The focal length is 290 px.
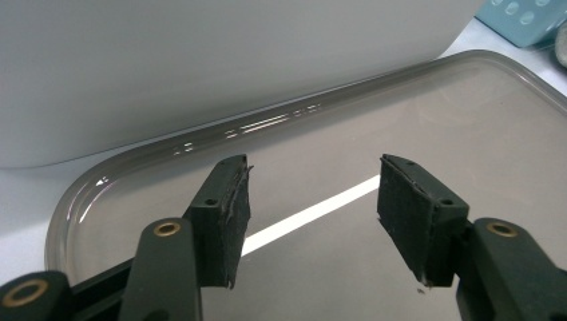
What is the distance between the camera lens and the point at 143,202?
0.406 feet

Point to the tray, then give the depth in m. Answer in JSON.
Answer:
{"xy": [401, 121], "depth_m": 0.177}

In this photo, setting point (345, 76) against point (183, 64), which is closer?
point (183, 64)

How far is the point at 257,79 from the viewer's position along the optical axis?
13.9cm

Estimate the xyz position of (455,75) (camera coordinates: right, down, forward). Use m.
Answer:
(0.126, -0.063, 0.213)

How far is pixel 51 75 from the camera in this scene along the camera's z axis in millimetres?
92

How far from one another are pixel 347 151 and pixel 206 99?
3.03 inches

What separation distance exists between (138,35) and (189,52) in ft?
0.061

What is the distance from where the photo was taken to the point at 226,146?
14.6 centimetres

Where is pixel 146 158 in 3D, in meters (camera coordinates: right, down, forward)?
(-0.064, -0.001, 0.134)

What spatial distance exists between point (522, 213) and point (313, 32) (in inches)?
5.62

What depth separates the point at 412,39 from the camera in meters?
0.174

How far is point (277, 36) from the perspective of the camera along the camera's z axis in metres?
0.122

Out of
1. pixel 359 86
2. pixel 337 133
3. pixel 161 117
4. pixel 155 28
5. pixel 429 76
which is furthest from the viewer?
pixel 429 76

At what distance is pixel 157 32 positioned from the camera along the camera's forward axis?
96 mm

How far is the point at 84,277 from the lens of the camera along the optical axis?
0.105m

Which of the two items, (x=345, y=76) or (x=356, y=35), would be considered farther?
(x=345, y=76)

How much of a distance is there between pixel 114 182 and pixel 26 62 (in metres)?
0.056
